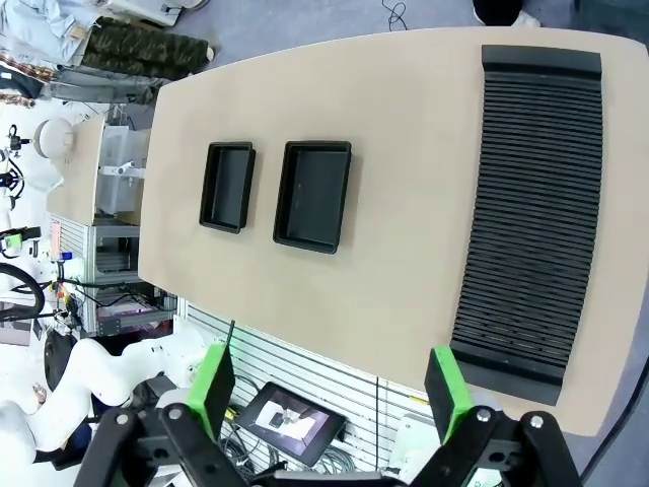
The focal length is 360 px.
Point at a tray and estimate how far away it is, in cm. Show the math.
Location: (316, 166)
Endpoints: (304, 249), (319, 142)
Apparent span = sqrt((319 - 304)^2 + (249 - 142)^2) = 108 px
Actual span: about 19.0 cm
Distance from the camera = focal length * actual span / apparent span = 360 * 19.0 / 108 = 63.3 cm
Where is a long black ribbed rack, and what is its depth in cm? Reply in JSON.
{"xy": [539, 177], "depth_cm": 42.1}
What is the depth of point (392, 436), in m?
0.723
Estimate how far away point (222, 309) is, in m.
0.807
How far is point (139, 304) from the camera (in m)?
2.233
